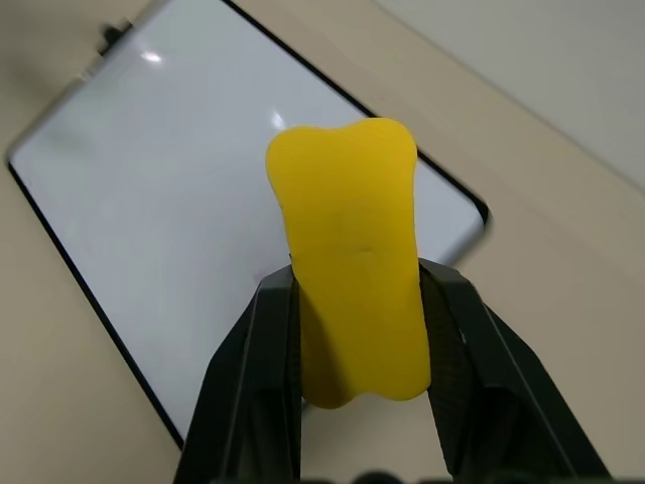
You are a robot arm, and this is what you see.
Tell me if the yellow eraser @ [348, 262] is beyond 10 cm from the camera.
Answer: no
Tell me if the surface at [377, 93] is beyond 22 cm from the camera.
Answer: yes
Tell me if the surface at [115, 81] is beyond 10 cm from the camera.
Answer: yes
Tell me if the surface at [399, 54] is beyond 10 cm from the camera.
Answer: yes
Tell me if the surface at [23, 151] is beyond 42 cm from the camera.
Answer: no
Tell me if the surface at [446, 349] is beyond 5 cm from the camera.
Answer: yes
